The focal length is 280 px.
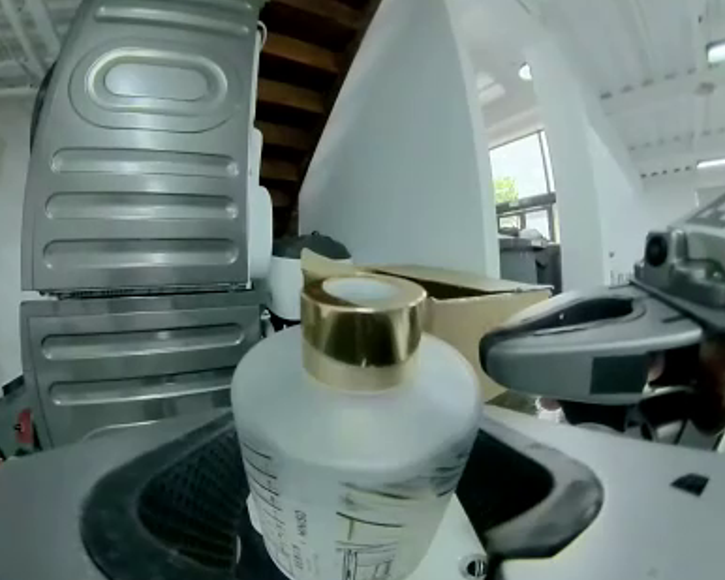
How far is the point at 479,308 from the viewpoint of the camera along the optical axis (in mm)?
560

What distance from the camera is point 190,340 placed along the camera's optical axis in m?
0.512

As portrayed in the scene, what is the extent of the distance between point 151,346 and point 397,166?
1.252m

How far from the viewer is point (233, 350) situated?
56.4 centimetres

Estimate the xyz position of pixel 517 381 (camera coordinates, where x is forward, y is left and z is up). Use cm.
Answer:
(12.7, -7.5, -4.5)

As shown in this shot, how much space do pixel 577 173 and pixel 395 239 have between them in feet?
3.597

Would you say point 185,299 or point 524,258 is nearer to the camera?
point 185,299

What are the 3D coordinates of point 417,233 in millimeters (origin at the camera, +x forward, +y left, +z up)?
(1243, -249, 251)

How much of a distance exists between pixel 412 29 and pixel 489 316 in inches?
57.02

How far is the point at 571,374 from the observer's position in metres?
0.109

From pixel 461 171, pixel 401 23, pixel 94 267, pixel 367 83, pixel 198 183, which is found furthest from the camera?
pixel 367 83

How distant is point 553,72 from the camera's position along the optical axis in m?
1.251

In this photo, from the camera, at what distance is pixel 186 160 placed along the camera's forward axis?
0.486 metres

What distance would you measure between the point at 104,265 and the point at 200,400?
33.3cm

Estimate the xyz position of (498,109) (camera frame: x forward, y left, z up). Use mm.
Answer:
(4613, -2670, 3429)

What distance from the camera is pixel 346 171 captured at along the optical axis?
5.535 feet

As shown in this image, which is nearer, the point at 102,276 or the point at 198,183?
the point at 102,276

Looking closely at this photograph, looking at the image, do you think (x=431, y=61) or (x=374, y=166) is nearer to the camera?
(x=431, y=61)

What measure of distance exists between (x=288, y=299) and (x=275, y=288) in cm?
8.2

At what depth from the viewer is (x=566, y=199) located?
4.491 feet

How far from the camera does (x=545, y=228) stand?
5.348 metres

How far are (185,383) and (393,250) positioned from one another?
1093 millimetres

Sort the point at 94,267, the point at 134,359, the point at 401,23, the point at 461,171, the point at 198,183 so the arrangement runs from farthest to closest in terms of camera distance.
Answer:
the point at 401,23
the point at 461,171
the point at 198,183
the point at 134,359
the point at 94,267
